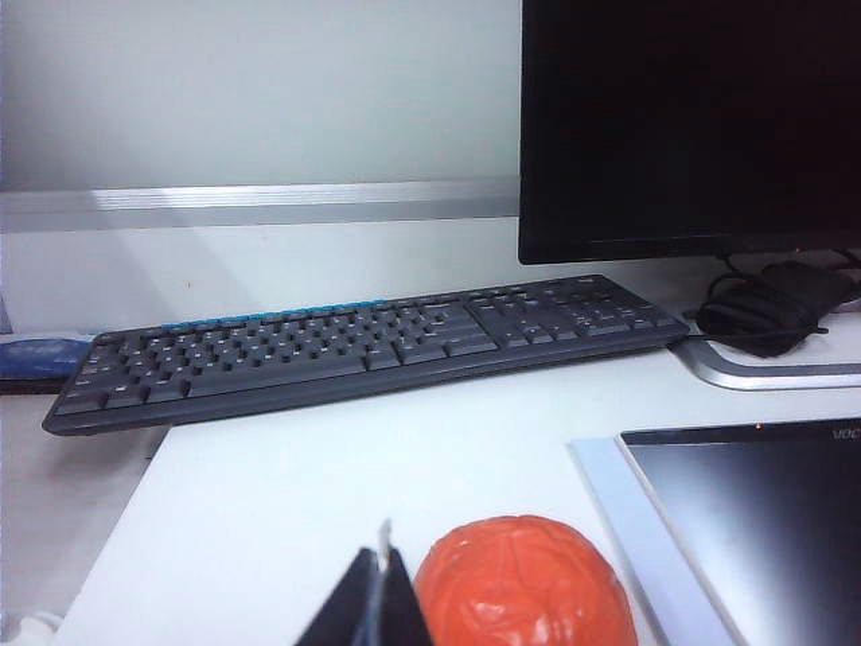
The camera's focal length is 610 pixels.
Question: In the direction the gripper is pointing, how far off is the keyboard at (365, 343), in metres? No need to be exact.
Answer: 0.31 m more.

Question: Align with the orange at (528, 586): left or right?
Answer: right

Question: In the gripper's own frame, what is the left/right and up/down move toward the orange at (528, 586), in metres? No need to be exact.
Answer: It's 0.03 m right and 0.08 m down in the gripper's frame.

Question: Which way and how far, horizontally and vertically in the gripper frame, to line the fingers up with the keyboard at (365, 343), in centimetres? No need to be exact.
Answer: Shift 5 cm left and 15 cm down.

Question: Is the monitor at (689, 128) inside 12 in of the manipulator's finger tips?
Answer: no

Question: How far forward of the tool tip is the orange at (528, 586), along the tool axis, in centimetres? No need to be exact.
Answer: The orange at (528, 586) is 6 cm ahead.

